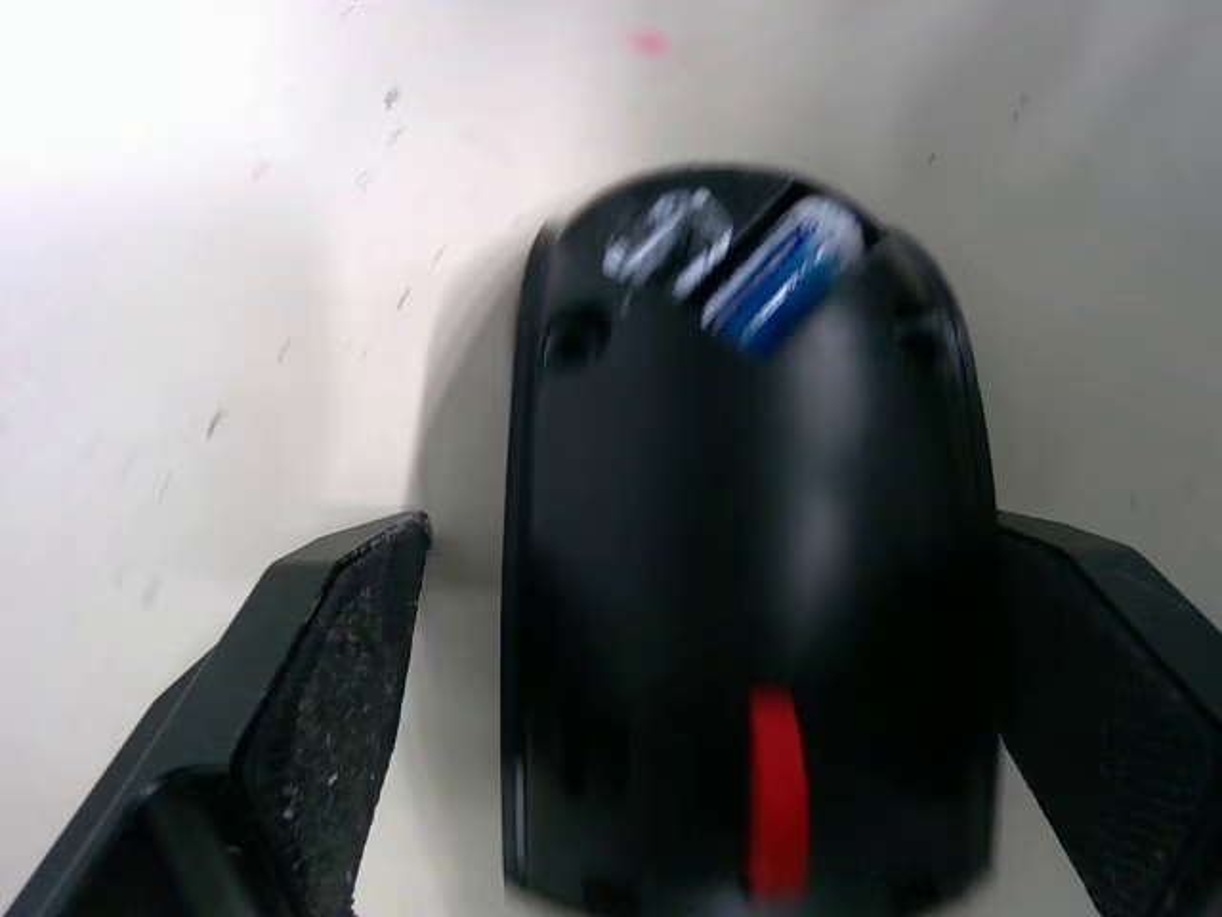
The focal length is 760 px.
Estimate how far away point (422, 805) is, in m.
0.093
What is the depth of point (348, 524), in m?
0.104
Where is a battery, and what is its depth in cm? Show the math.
Pixel: (779, 277)
Edge pixels: (754, 248), (816, 306)
Span in pixels = √((816 - 754)² + (306 - 248)²) = 85 px
True span ≈ 1.0 cm
Depth = focal length × true span / span in pixels = 760 × 1.0 / 85 = 8.9 cm
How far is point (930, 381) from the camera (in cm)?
9.3
